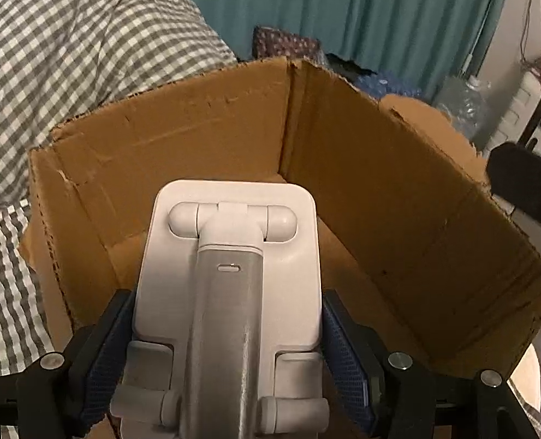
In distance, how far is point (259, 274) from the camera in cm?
10.3

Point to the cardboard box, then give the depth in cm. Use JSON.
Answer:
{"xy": [183, 130], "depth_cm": 26.6}

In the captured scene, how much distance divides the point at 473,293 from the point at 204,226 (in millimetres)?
211

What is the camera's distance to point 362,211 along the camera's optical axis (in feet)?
0.970

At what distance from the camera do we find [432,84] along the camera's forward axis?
169.7cm

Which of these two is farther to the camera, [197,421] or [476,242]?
[476,242]

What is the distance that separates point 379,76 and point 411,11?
53.1 centimetres

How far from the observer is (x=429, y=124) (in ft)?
0.730

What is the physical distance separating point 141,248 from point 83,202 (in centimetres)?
8.1

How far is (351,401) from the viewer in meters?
0.078

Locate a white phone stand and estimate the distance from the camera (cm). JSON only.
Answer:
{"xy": [227, 326], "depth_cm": 9.3}

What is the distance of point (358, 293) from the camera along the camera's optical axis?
1.004 ft

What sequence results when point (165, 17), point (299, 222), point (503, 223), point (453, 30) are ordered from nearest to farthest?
point (299, 222) → point (503, 223) → point (165, 17) → point (453, 30)

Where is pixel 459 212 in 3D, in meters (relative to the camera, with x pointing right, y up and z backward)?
(0.133, 0.004, -0.209)

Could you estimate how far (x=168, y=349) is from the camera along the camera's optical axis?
0.098 m

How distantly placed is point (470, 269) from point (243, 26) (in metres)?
1.746

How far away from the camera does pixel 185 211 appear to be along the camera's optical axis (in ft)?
0.381

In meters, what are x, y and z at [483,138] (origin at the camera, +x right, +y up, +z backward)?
(0.973, 0.348, -1.263)

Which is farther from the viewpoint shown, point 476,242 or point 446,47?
point 446,47
